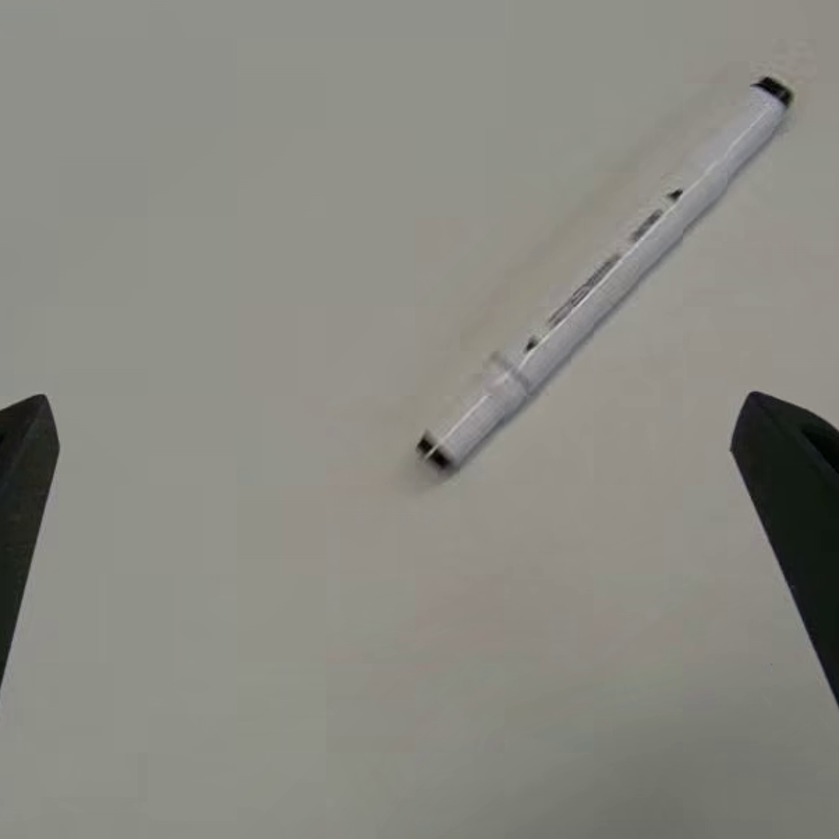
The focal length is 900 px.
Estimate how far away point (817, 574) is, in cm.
10.1
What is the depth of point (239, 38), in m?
0.329
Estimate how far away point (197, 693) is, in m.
0.290
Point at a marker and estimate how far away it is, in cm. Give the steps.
Pixel: (521, 365)
Opposite edges: (428, 460), (789, 89)
Apparent span = √((789 - 428)² + (460 - 89)²) = 518 px
Actual span ≈ 15.5 cm
Distance from the camera = focal length · actual span / apparent span = 900 · 15.5 / 518 = 26.9 cm
